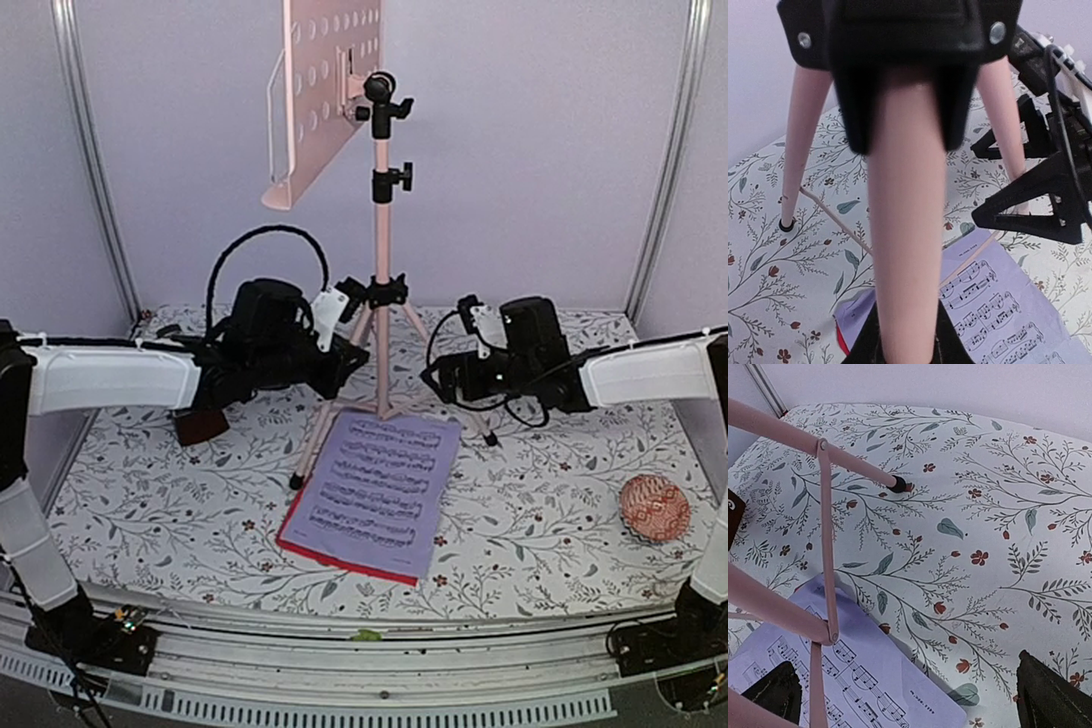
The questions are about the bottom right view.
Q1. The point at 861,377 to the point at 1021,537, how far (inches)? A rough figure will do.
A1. Roughly 16 inches.

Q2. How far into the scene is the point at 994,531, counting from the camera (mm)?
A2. Roughly 249 millimetres.

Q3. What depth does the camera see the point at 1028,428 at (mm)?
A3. It's about 320 millimetres away.

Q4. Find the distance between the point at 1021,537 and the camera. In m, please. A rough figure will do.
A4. Estimated at 0.24 metres.

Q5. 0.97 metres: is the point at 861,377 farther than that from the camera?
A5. nope

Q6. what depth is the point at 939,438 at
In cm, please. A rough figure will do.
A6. About 35 centimetres.

